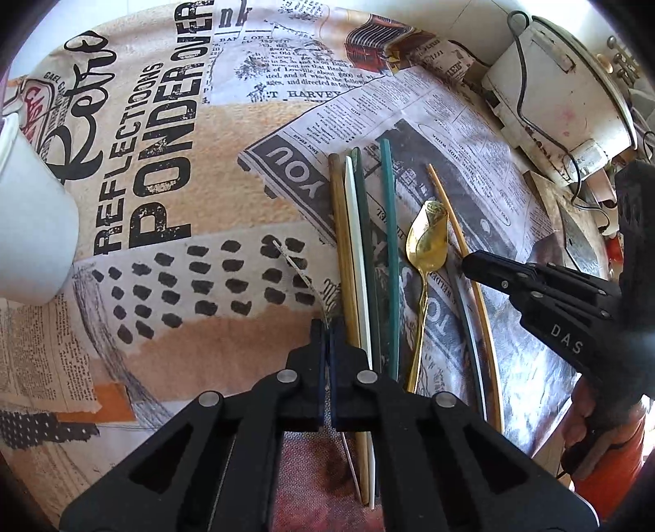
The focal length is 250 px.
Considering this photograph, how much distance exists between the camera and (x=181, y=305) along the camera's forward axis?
0.372ft

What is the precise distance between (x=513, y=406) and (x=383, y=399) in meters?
0.193

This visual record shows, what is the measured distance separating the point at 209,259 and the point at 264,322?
4.5 centimetres

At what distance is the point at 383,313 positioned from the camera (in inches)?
5.52

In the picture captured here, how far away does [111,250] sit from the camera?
0.351 feet

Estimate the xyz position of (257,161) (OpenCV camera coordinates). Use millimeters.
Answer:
(-45, -66, 147)

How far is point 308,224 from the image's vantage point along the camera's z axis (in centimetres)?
14.5

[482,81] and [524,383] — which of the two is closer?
[524,383]

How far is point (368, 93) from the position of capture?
201mm

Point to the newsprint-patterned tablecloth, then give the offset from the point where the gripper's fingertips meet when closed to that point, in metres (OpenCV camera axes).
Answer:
[172, 172], offset (-0.098, -0.092, -0.001)

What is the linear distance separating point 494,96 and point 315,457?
0.461 metres

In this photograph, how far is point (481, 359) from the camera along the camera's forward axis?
0.502 ft

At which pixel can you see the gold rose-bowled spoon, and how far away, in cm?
[426,242], 15.3 cm

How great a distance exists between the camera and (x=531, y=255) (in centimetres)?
20.7

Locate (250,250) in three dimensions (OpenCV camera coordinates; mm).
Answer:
(-42, -7, 132)

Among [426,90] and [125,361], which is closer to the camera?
[125,361]

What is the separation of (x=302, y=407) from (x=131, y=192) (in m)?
0.155

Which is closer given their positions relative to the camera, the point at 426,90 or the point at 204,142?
the point at 204,142

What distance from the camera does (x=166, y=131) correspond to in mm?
135
